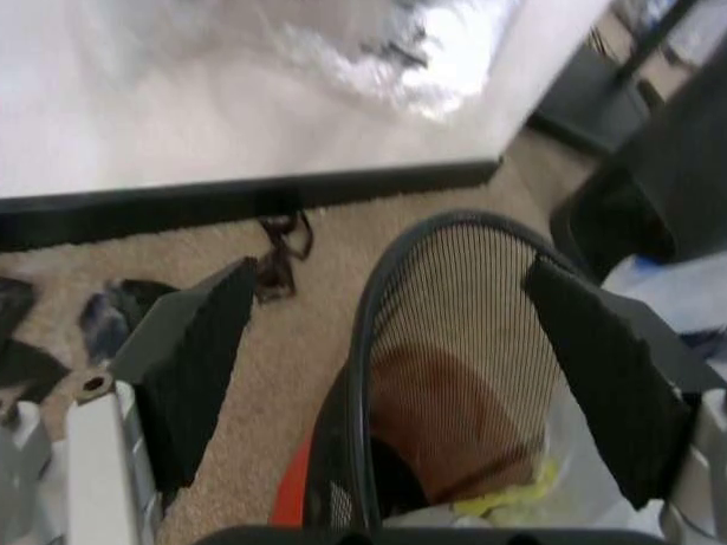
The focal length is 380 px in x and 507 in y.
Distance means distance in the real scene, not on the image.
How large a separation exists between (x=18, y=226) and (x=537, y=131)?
1.005 m

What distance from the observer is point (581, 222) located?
743mm

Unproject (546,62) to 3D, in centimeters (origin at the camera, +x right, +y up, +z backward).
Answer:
(27.8, 23.9, -58.2)

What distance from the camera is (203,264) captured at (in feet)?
1.399

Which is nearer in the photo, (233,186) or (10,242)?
(10,242)

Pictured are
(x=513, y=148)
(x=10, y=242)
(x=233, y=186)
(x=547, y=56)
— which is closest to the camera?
(x=10, y=242)

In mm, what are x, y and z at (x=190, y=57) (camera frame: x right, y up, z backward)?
(-135, 127, -299)

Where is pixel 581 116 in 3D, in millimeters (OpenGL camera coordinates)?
(568, 305, -1002)

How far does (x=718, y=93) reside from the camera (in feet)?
1.871

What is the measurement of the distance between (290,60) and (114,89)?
13.7 centimetres

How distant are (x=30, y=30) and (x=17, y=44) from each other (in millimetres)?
12

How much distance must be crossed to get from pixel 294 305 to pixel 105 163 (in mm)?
217

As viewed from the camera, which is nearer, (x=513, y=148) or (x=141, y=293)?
(x=141, y=293)

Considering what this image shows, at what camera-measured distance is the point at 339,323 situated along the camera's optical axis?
47.8 cm

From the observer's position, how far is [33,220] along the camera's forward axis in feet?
1.090

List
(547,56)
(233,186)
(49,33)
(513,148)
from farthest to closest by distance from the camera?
(513,148), (547,56), (233,186), (49,33)

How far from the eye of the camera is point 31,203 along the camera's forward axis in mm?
323

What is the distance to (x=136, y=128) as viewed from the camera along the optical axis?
0.325 m

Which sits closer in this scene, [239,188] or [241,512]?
[241,512]

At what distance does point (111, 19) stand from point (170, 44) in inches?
2.02

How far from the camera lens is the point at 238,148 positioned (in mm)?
401

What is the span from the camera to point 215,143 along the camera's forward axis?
381 millimetres

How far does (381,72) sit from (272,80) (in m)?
0.107
